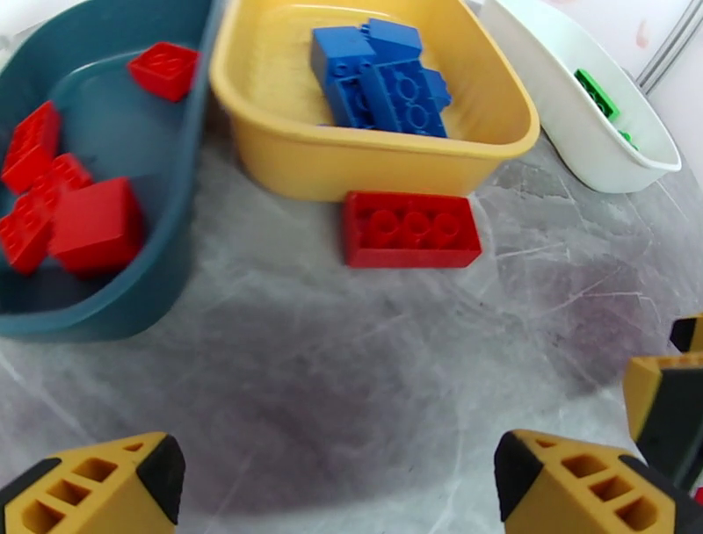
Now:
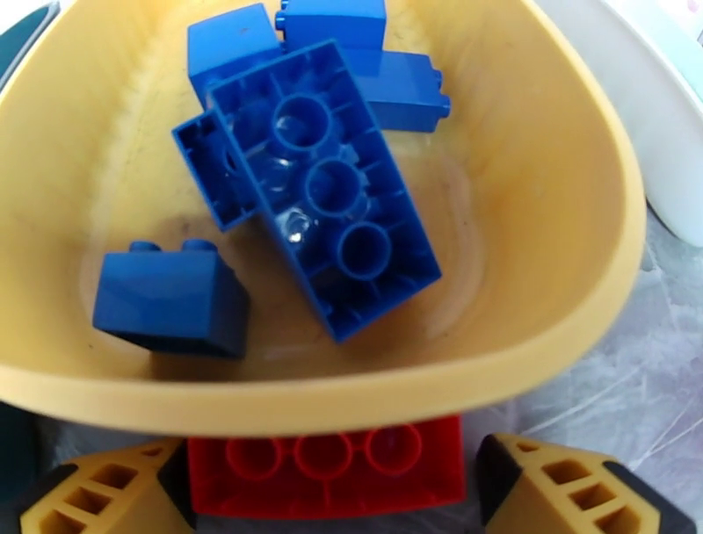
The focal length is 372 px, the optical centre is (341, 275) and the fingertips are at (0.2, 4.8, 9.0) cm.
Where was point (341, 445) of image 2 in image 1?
[424, 223]
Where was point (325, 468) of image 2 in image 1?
[418, 231]
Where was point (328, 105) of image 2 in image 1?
[415, 85]
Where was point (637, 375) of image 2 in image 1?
[563, 246]
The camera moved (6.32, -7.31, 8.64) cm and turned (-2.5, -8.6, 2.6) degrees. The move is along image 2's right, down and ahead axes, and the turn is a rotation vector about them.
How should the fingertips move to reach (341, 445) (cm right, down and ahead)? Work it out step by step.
Match in image 1: (424, 223)
Lens distortion: small
With the camera's turn undone = (424, 223) rotated by (2.5, 8.6, -2.6) degrees = (483, 198)
Disparity in y = 198 - 445 = -247 px
Pixels from centre = 198 - 275 = -77 px
Depth = (focal length * move down - pixels from centre * move ahead) / disparity = (372 * (-7.31) - (-77) * 8.64) / (-247) = (-2719.32 - (-665.28)) / (-247) = -2054.04 / (-247) = 8.3 cm
Right of the camera ~ 0.0 cm
Down from the camera ~ 4.2 cm
From the fingertips = (right, down, depth) - fingertips = (0.0, 4.2, 8.3) - (0.2, 4.8, 9.0) = (-0.2, -0.6, -0.7) cm
Between the fingers? yes
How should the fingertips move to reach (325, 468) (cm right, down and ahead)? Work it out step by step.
Match in image 1: (418, 231)
Lens distortion: too large to triangulate
Estimated depth ~ 7.5 cm
Right of the camera ~ -0.4 cm
Down from the camera ~ 4.4 cm
From the fingertips = (right, down, depth) - fingertips = (-0.4, 4.4, 7.5) - (0.2, 4.8, 9.0) = (-0.6, -0.4, -1.5) cm
Between the fingers? maybe
